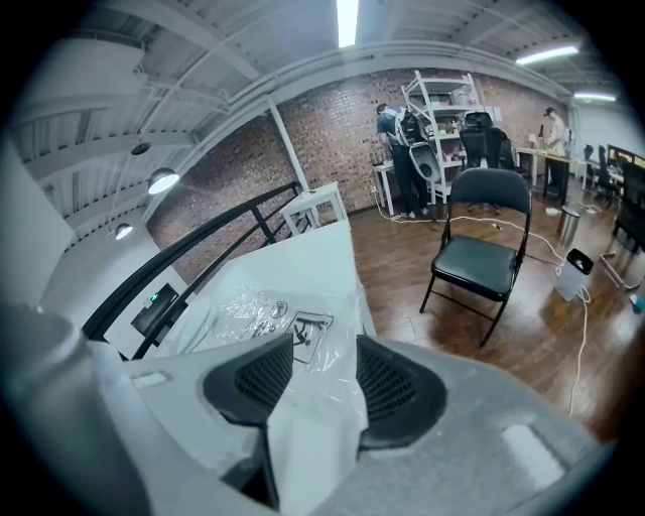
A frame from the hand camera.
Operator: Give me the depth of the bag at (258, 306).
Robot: 0.3 m
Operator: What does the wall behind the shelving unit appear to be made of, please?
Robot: Brick
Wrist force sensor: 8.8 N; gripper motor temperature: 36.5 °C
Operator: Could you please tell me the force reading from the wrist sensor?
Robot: 8.8 N
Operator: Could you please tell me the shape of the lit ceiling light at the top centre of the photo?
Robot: Long and rectangular
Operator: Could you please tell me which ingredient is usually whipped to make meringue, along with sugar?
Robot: Egg whites
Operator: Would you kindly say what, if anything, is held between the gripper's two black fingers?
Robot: Nothing, the gripper is empty
